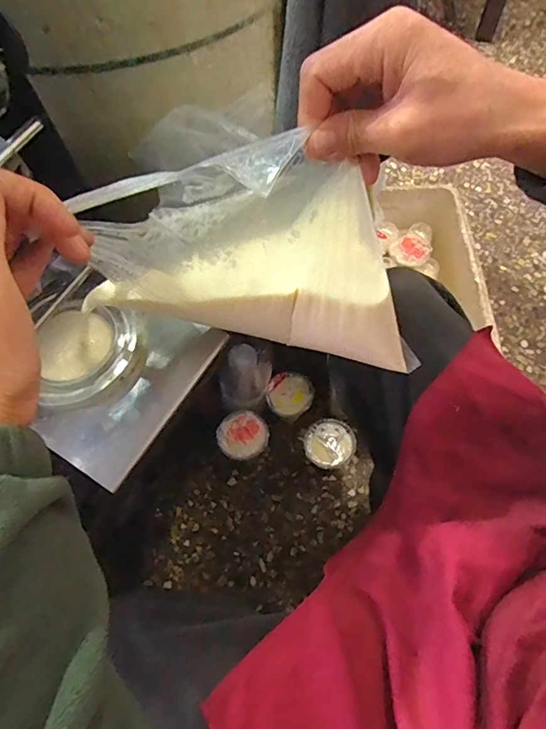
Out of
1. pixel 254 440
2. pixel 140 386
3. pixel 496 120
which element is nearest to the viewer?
pixel 496 120

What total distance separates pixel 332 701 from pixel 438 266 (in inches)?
32.95

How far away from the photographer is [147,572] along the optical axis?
866mm

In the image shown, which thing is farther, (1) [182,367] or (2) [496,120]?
(1) [182,367]

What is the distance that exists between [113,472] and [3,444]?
0.694 ft

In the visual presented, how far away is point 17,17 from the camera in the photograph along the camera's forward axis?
1.447 ft

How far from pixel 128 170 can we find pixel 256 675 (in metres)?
0.543

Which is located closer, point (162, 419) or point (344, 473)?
point (162, 419)

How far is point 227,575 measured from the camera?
0.866 meters

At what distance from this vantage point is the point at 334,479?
0.937 meters

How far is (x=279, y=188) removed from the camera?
12.75 inches

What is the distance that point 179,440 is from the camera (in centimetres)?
95.9

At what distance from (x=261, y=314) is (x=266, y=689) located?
30.0 centimetres

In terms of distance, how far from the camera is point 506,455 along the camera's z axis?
46.0 cm

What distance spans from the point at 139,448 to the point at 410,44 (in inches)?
13.89

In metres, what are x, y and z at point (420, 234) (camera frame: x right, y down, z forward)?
(0.320, -0.283, 1.026)

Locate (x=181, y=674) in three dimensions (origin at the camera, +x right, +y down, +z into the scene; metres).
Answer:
(-0.072, 0.241, 0.369)

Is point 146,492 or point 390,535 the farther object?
point 146,492

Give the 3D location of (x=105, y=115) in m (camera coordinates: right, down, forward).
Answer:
(-0.186, -0.277, 0.526)

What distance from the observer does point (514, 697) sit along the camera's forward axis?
0.339 meters

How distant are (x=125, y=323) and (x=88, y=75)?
0.878ft

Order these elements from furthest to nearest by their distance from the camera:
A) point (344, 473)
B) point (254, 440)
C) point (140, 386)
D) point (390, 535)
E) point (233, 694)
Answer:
point (344, 473) → point (254, 440) → point (390, 535) → point (140, 386) → point (233, 694)

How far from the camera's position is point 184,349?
18.13 inches
